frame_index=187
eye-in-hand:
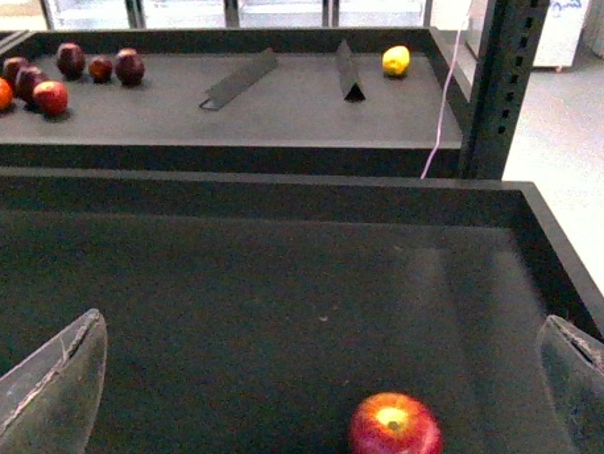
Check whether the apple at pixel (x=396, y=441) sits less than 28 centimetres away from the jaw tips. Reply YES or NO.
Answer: NO.
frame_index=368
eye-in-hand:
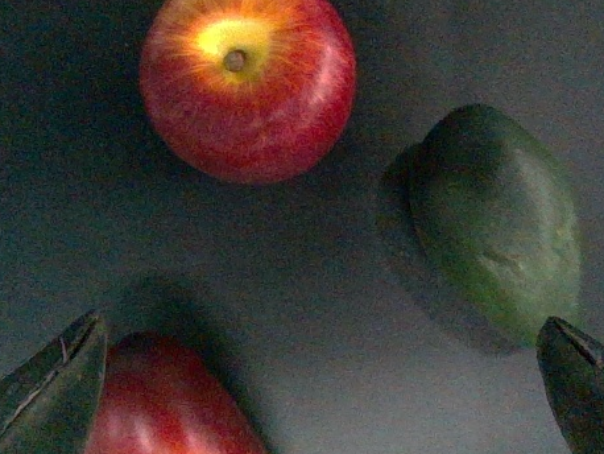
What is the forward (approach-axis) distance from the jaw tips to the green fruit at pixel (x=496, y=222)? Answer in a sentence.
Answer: Only counting the approach direction, the green fruit at pixel (x=496, y=222) is forward of the fingertip plane by 8.5 centimetres.
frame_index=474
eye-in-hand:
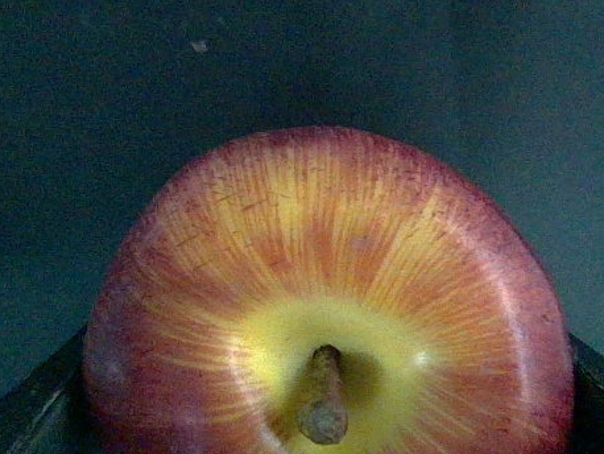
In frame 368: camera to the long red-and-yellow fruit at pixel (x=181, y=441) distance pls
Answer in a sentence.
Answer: The long red-and-yellow fruit at pixel (x=181, y=441) has a depth from the camera of 17.7 centimetres.
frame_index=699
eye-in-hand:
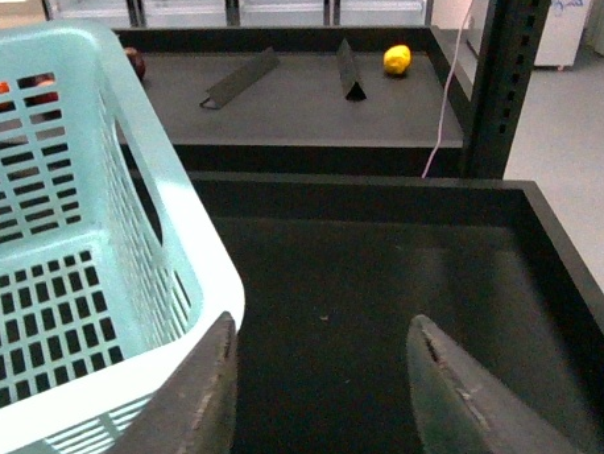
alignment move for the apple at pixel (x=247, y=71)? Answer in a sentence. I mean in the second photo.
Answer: The horizontal and vertical correction to target the apple at pixel (x=247, y=71) is 1.9 centimetres to the left and 2.4 centimetres up.
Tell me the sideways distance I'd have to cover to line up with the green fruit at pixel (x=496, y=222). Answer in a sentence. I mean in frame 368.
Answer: The sideways correction needed to align the end effector with the green fruit at pixel (x=496, y=222) is 6.9 centimetres to the right.
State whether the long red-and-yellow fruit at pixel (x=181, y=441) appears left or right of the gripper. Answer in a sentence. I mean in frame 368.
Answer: The side of the gripper that the long red-and-yellow fruit at pixel (x=181, y=441) is on is the left.
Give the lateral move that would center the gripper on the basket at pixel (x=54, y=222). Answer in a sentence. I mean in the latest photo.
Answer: The side-to-side move that centers the gripper on the basket at pixel (x=54, y=222) is 20.3 centimetres to the left.
